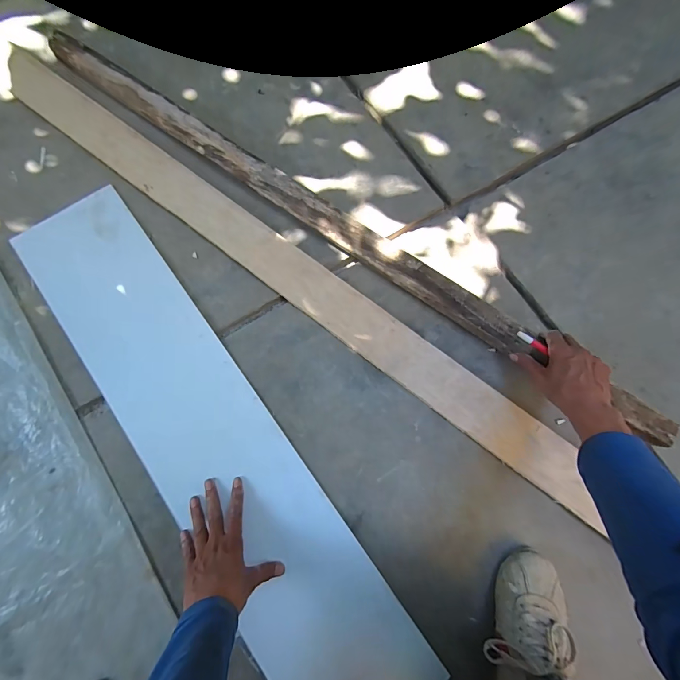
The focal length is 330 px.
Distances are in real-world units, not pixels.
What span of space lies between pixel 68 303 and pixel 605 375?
33.89 inches

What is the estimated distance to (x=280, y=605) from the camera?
0.494 meters

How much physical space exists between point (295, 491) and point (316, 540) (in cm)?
7.8

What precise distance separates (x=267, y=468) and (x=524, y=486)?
41.9cm

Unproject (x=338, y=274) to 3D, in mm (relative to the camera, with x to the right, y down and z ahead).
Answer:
(-3, -124, 624)

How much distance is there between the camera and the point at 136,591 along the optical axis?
49.1cm

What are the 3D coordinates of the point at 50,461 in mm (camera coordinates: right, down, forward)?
(-465, 194, 530)

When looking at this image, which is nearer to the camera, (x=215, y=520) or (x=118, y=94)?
(x=215, y=520)

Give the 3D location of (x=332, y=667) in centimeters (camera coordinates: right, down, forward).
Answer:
(-1.2, 46.6, 48.3)

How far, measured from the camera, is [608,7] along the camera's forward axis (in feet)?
2.481

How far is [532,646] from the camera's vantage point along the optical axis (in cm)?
45.2

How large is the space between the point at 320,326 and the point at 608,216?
23.72 inches

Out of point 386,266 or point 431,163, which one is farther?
point 431,163

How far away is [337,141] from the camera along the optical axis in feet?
2.209

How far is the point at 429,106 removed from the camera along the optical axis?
0.696m

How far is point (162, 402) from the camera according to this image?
558 mm

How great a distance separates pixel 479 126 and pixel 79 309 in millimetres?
850

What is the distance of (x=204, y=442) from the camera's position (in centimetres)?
54.6

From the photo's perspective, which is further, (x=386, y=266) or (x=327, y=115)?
(x=327, y=115)

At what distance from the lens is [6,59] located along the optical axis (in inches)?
26.45

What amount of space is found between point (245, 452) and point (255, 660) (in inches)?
11.00
